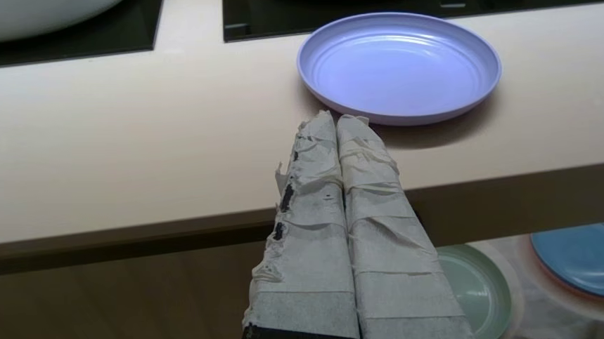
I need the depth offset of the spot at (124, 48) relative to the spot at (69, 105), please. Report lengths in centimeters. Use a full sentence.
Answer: From the camera, the spot at (124, 48) is more distant than the spot at (69, 105) by 7.4 centimeters.
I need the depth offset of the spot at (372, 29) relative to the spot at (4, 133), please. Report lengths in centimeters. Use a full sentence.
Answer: From the camera, the spot at (372, 29) is more distant than the spot at (4, 133) by 8.4 centimeters.
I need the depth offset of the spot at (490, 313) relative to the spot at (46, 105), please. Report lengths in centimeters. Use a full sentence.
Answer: From the camera, the spot at (490, 313) is more distant than the spot at (46, 105) by 23.2 centimeters.
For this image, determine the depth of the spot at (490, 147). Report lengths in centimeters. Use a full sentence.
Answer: The camera is separated from the spot at (490, 147) by 39.0 centimeters.
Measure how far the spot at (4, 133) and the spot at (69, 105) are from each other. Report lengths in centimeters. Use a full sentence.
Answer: Measured point to point, the spot at (4, 133) and the spot at (69, 105) are 6.5 centimeters apart.
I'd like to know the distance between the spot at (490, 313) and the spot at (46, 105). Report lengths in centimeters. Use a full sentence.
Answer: Measured in 3D, the distance from the spot at (490, 313) to the spot at (46, 105) is 66.4 centimeters.
